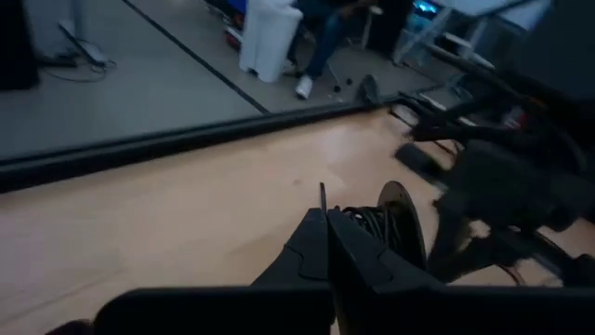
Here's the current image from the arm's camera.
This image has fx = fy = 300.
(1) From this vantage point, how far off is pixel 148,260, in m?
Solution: Its depth is about 0.214 metres.
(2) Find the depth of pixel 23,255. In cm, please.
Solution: Its depth is about 19.1 centimetres.
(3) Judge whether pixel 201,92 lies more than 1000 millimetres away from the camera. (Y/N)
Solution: Y
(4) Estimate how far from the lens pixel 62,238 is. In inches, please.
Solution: 8.1 inches, roughly.
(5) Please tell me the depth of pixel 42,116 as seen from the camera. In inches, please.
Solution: Approximately 56.9 inches.
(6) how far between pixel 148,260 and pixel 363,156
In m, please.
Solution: Straight line: 0.307 metres.
